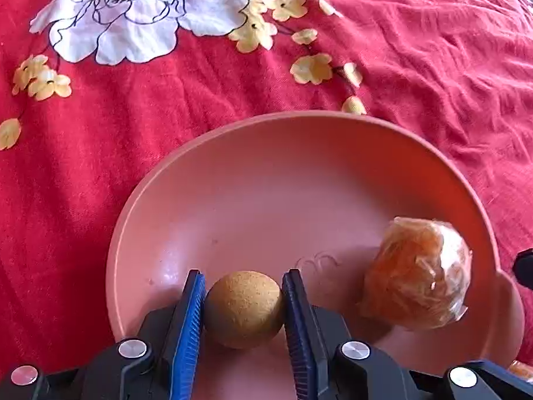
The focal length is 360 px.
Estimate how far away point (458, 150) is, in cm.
17.8
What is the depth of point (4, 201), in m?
0.130
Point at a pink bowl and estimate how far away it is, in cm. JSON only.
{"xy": [184, 197], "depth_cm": 13.2}
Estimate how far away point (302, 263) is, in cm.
13.9
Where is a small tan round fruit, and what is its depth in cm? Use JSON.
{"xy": [242, 309], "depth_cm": 10.4}
